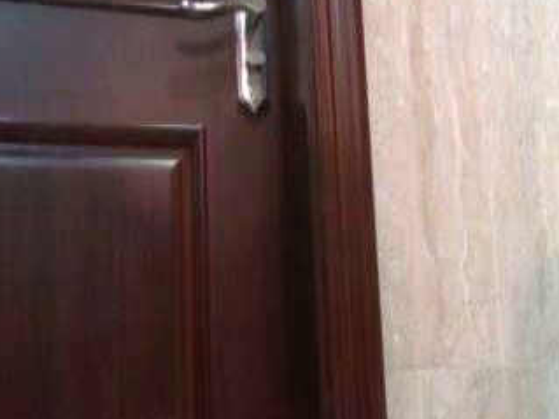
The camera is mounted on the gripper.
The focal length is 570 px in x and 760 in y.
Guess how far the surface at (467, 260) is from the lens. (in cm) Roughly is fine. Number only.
76
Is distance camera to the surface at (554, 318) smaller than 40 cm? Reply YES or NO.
NO.
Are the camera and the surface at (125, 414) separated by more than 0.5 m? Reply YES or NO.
YES.
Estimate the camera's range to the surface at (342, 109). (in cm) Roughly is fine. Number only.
73
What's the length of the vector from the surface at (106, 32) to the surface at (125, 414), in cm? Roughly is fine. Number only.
39
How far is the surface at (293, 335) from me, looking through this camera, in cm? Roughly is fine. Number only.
75
